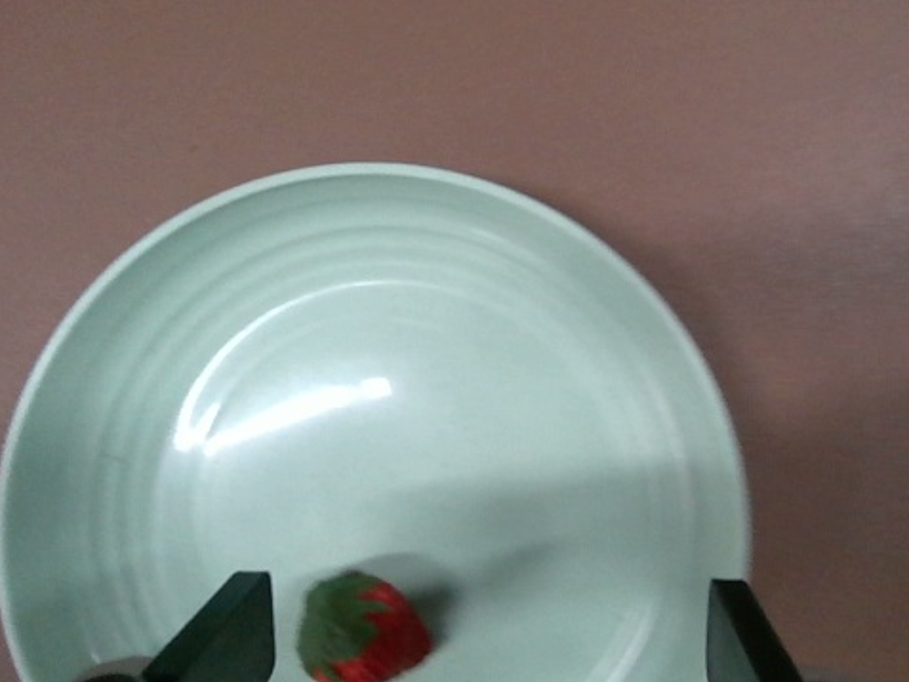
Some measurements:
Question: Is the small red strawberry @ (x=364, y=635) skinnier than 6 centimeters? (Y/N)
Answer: Y

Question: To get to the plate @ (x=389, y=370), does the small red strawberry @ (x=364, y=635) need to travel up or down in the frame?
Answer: Up

